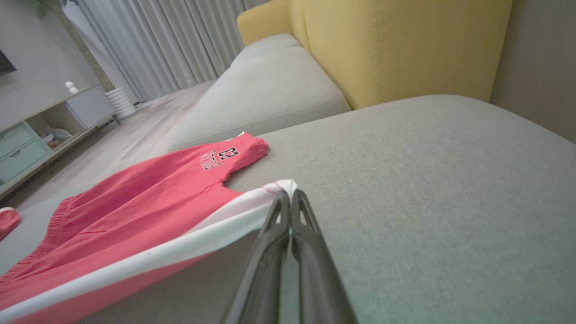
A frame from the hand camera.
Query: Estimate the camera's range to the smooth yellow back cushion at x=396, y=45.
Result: 450 millimeters.
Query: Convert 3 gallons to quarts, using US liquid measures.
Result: Three US gallons is 12 quarts.
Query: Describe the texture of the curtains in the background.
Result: Vertical folds
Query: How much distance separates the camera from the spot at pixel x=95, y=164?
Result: 1802 millimeters.
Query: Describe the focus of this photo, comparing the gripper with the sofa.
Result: The gripper in the foreground is blurry, while the sofa behind it is fairly clear.
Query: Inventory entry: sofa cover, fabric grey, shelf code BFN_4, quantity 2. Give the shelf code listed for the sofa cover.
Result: The shelf code for the sofa cover is BFN_4.
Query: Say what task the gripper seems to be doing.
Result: Handling or folding a garment
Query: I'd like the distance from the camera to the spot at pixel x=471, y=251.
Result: 163 millimeters.
